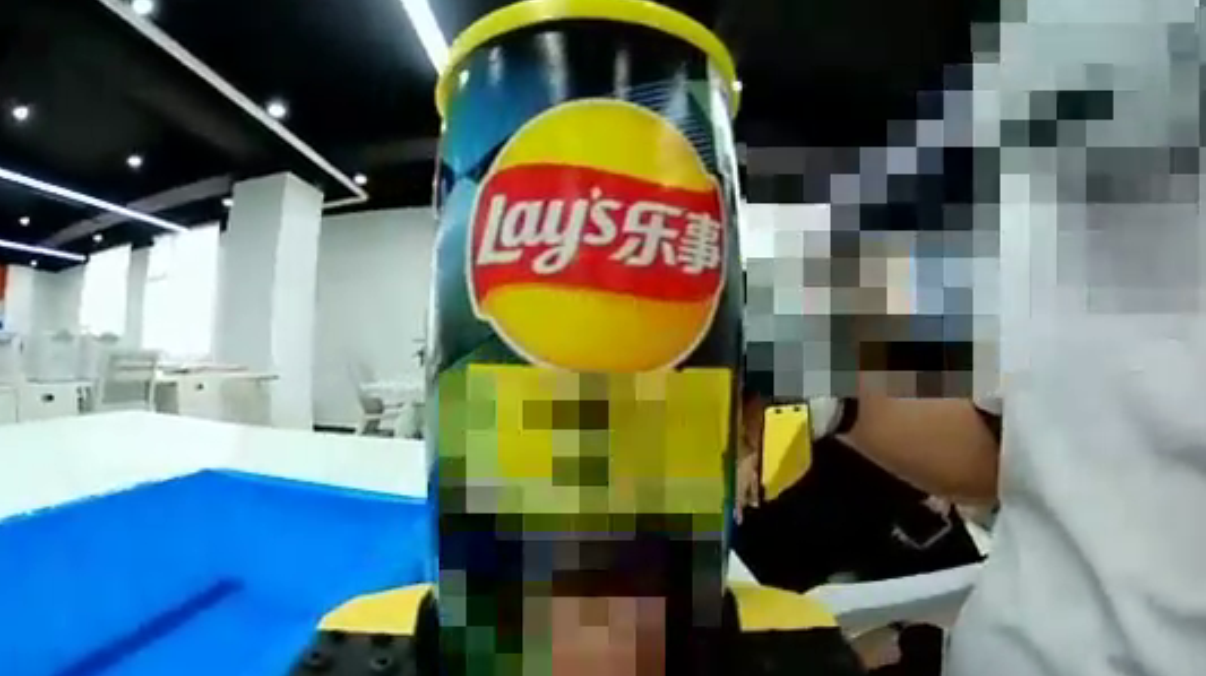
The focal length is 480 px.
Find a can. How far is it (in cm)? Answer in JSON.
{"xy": [584, 338], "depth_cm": 6.7}
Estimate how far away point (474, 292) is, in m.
0.070
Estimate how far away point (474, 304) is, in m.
0.070
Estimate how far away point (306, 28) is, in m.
2.061
